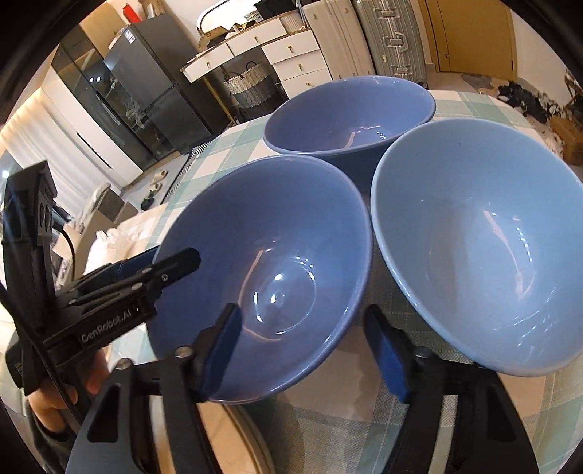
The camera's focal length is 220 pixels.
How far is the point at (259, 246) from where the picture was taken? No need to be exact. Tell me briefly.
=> The camera is 199 mm from the point at (259, 246).
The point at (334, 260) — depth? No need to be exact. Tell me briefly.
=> 158 mm or so.
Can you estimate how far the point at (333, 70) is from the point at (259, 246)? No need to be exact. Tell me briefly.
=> 1524 mm
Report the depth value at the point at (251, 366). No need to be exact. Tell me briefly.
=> That's 135 mm.
